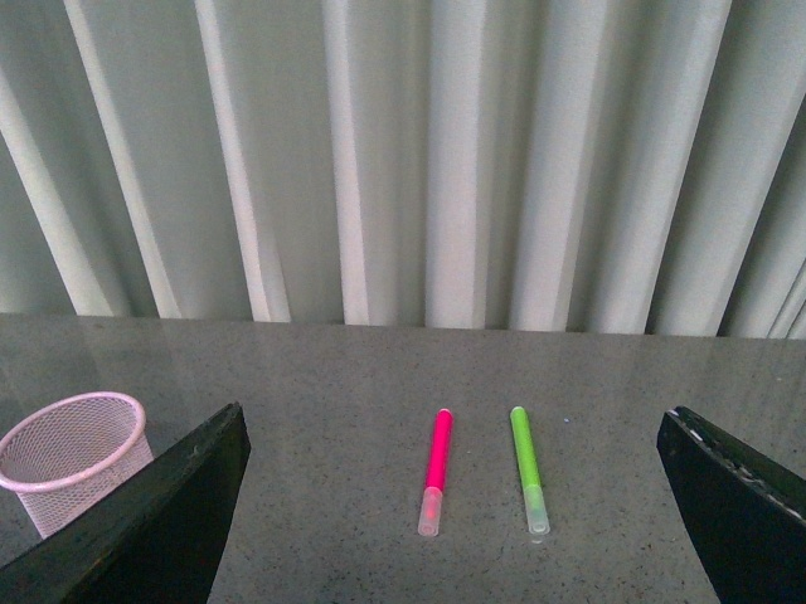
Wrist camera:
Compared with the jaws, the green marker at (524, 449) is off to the right.
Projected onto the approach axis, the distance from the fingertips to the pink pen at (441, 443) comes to 25.4 cm.
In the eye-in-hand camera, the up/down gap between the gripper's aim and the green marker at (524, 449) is 26.3 cm down.
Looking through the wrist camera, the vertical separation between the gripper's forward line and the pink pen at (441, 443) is 26.2 cm down.
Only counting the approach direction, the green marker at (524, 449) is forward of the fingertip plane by 24.7 cm.
